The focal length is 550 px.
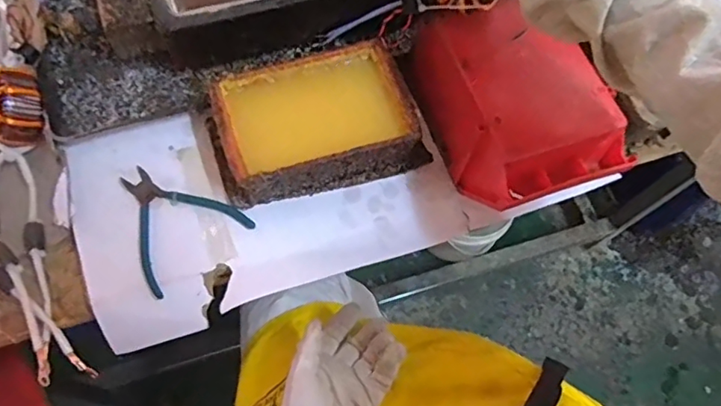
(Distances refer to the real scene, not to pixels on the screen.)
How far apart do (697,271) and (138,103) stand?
1449 mm

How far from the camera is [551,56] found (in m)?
0.58

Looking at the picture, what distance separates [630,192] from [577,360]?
42.6cm

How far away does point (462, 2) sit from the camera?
0.56m

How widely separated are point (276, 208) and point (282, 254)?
54 millimetres

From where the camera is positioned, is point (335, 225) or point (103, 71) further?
point (103, 71)

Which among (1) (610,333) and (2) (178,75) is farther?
(1) (610,333)

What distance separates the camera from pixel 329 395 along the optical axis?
20.11 inches

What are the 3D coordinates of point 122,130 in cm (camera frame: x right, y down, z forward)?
(-27.0, -8.0, 62.1)

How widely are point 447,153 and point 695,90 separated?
312 millimetres

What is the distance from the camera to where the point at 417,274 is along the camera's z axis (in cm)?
124.9

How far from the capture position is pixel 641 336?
140.1 centimetres

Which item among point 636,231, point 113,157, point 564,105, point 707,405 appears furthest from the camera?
point 636,231

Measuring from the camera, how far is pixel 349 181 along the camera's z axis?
0.62 m

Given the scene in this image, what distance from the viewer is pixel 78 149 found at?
606 mm

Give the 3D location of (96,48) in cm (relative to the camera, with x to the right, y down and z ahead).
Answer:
(-32.3, -18.6, 67.5)

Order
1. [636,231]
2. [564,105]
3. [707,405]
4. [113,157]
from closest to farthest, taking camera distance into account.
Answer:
[564,105] → [113,157] → [707,405] → [636,231]

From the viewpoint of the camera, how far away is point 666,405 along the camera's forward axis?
1.32 m

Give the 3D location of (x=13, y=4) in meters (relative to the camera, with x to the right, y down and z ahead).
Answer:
(-0.397, -0.226, 0.636)

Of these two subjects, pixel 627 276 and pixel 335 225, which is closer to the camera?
pixel 335 225

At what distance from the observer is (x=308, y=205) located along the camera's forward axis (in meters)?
0.61

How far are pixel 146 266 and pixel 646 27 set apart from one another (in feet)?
1.61

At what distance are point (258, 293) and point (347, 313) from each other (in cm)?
9.5
